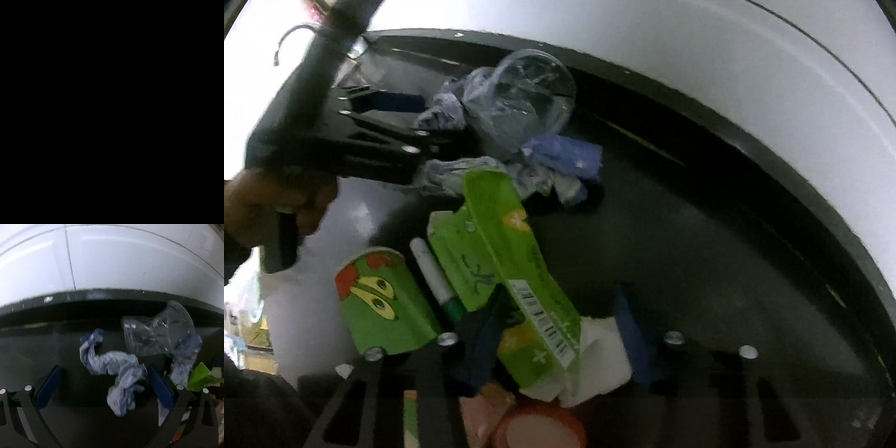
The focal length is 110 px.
depth of the spot at pixel (62, 258)
Roughly 7.1 cm.
Length of the straight line joining the spot at pixel (62, 258) and the spot at pixel (51, 355)?
I'd say 11.3 cm.
From this vantage point, how far off is the glossy black worktop at (16, 355)?
Around 10.8 cm.
How far does the twisted blue-and-white wrapper at (116, 370) lie from the point of view of this shot?
9.5 cm from the camera.
If I'm looking through this camera, how far away is the spot at pixel (51, 355)?
Approximately 11.9 cm.
Estimate depth: the spot at pixel (106, 417).
9.7 cm, roughly.
Camera-to-spot at pixel (38, 365) range?
It's about 11.0 cm away.
What is the depth value of the spot at pixel (55, 282)?
Maybe 9.5 cm.
